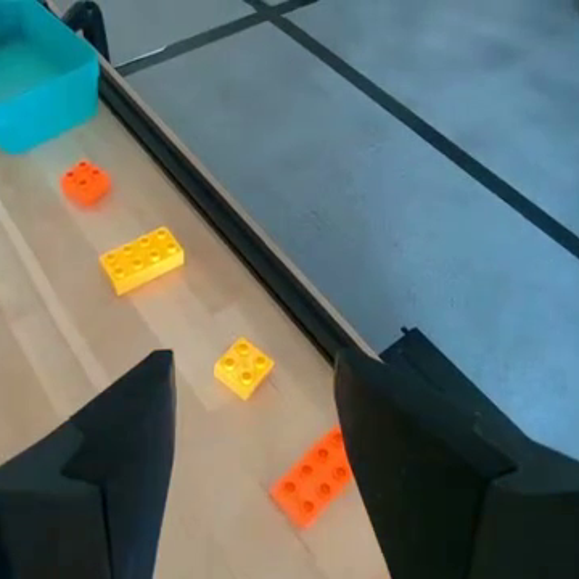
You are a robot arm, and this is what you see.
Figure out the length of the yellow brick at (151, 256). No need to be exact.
The span of the yellow brick at (151, 256) along its longest direction is 6 centimetres.
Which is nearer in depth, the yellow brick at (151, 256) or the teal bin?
Looking at the yellow brick at (151, 256) and the teal bin, the camera sits closer to the yellow brick.
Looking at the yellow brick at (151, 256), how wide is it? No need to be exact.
The yellow brick at (151, 256) measures 4 centimetres across.
